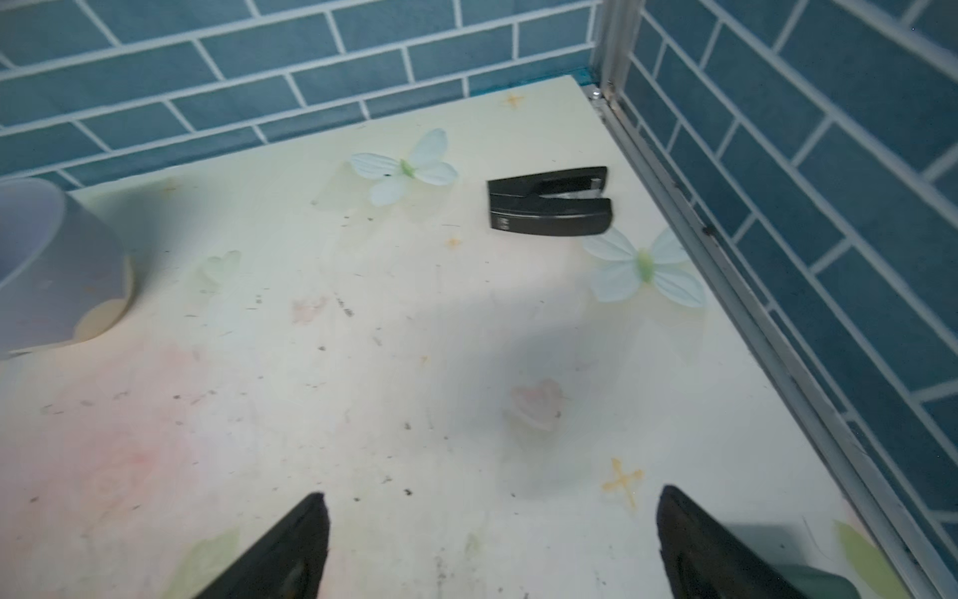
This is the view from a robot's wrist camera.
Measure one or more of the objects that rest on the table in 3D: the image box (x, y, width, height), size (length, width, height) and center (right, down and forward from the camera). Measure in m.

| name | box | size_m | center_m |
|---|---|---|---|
| black stapler | [487, 167, 126, 69] | [0.097, 0.051, 0.028] | [0.059, -0.074, 0.292] |

